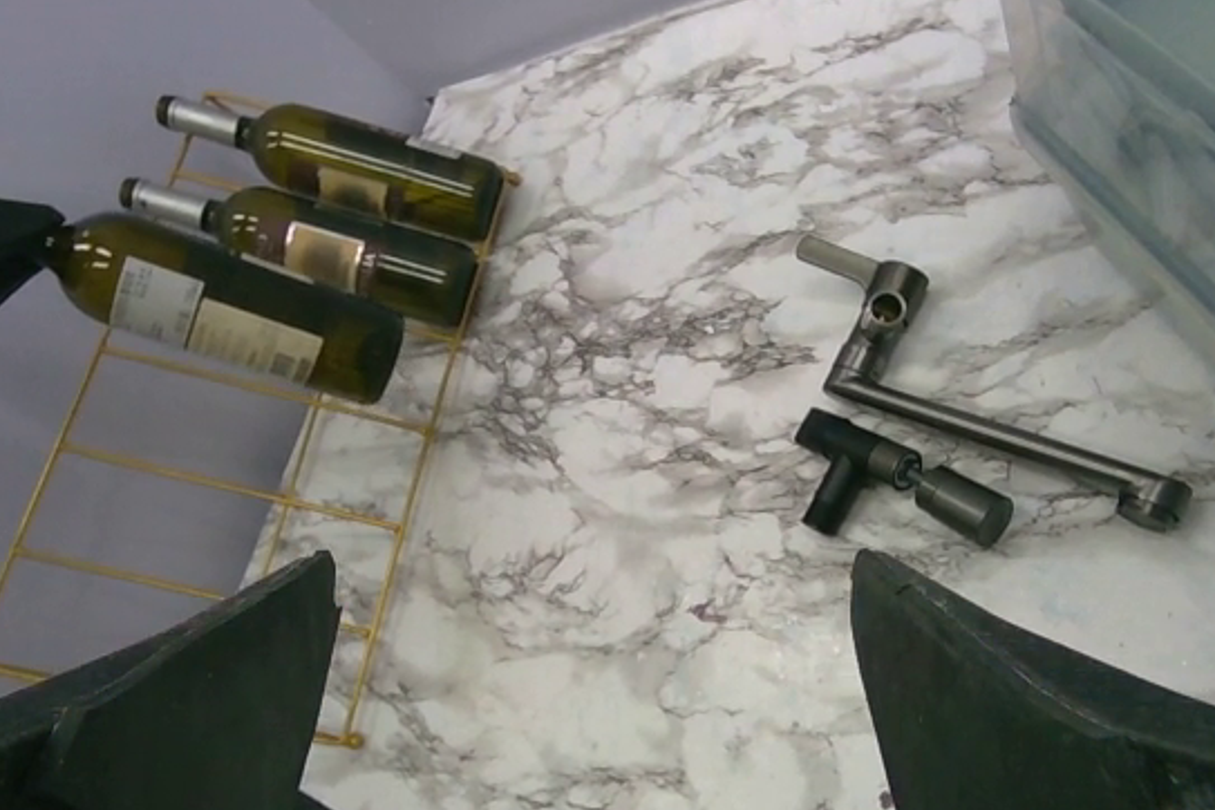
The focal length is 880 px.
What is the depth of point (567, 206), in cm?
75.4
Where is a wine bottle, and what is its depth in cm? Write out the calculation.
Location: (162, 285)
Edge pixels: (201, 355), (236, 256)
Size in the image = sqrt((236 - 201)^2 + (355 - 256)^2) = 105 px
Physical size ≈ 6.6 cm
Depth = focal length * physical size / size in the image = 880 * 6.6 / 105 = 55.3 cm
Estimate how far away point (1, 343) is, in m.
0.707
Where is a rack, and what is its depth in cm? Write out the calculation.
Location: (287, 500)
Edge pixels: (84, 376), (422, 471)
Size in the image = sqrt((422 - 84)^2 + (471 - 376)^2) = 351 px
Physical size ≈ 31.4 cm
Depth = focal length * physical size / size in the image = 880 * 31.4 / 351 = 78.7 cm
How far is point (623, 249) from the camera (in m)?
0.691
